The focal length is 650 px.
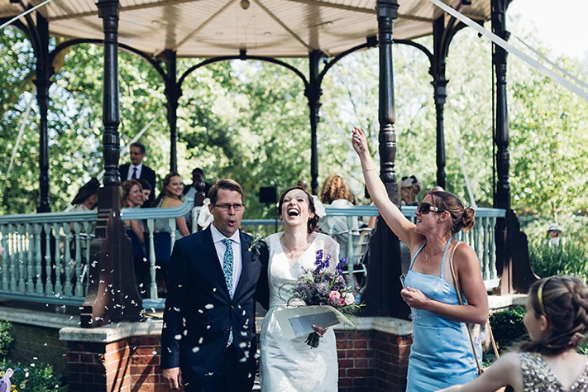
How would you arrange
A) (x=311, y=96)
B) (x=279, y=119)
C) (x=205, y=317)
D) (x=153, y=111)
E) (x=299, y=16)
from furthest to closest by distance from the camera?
(x=279, y=119), (x=153, y=111), (x=311, y=96), (x=299, y=16), (x=205, y=317)

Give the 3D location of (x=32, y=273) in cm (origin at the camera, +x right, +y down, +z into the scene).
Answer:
(-308, 91, 770)

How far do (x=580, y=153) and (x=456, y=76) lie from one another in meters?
8.33

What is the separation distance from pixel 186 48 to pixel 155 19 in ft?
6.66

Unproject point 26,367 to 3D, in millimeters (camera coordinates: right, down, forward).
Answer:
(-2727, 1747, 6650)

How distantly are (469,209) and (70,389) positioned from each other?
436 centimetres

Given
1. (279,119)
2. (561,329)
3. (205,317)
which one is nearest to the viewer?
(561,329)

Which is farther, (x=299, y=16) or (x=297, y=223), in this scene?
(x=299, y=16)

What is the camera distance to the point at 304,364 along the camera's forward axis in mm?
4096

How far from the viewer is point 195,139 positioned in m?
28.7

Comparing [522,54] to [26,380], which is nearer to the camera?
[522,54]

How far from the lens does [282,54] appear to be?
13.9 meters

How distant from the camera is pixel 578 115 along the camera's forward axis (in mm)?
26536

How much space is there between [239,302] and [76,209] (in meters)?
4.69

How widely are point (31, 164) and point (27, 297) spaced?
11.2 meters

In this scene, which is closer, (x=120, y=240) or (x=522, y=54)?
(x=522, y=54)

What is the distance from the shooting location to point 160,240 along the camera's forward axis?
725 centimetres

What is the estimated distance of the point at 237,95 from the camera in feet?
105

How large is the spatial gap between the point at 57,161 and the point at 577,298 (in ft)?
56.5

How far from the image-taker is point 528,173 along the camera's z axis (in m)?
25.9

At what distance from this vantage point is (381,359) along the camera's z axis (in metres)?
6.31

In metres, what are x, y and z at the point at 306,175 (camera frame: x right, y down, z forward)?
(0.59, -0.96, 30.78)

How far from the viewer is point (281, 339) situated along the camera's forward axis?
4110mm
